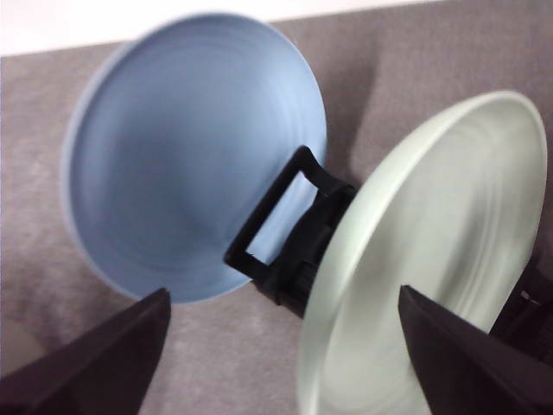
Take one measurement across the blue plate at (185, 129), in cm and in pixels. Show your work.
Real span: about 18.8 cm
Edges: (107, 282), (266, 25)
Apparent span = sqrt((266 - 107)^2 + (282 - 25)^2) = 302 px
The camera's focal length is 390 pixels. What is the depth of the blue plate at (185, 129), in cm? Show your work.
Distance from the camera = focal length * real span / apparent span = 390 * 18.8 / 302 = 24.3 cm
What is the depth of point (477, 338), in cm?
9.1
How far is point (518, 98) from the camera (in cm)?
17.2
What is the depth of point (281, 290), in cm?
31.4
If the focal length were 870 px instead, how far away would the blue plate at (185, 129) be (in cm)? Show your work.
Distance from the camera = focal length * real span / apparent span = 870 * 18.8 / 302 = 54.2 cm
